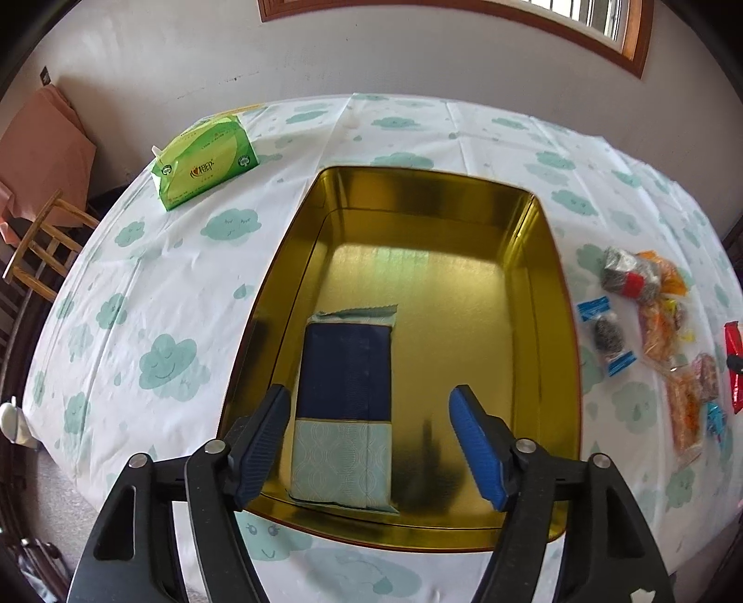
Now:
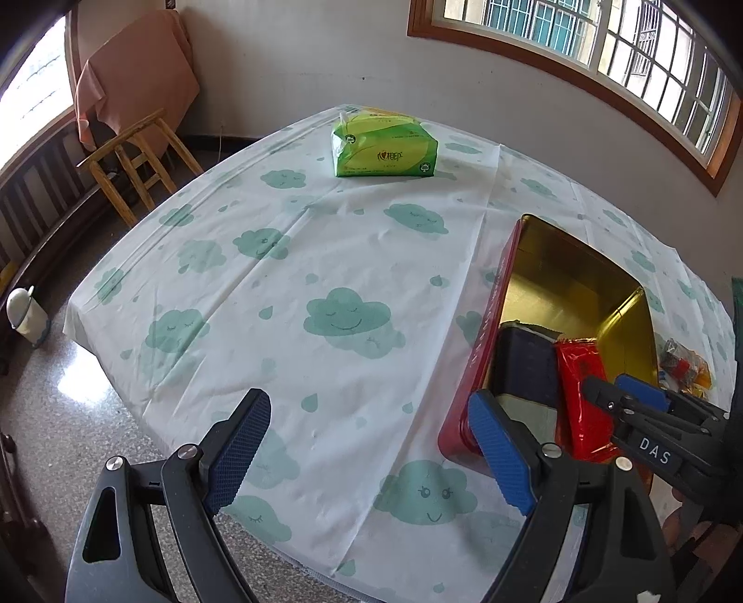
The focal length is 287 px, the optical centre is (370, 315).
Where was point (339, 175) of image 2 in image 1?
[169, 209]
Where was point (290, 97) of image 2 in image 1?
[175, 123]
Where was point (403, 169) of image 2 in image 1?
[223, 174]
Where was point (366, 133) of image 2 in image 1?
[178, 157]
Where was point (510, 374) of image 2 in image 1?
[306, 390]
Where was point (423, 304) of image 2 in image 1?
[226, 325]
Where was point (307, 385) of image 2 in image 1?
[147, 438]
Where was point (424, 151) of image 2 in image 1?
[234, 146]
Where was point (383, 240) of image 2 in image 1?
[196, 266]
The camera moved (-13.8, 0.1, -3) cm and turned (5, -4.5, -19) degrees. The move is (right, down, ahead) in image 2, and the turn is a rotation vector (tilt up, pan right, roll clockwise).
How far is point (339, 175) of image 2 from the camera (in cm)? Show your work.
In image 1: (169, 209)
Lens distortion: too large to triangulate
Depth ≈ 33.8 cm
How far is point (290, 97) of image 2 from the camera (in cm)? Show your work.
In image 1: (175, 123)
Lens distortion: too large to triangulate
Depth ≈ 118.3 cm
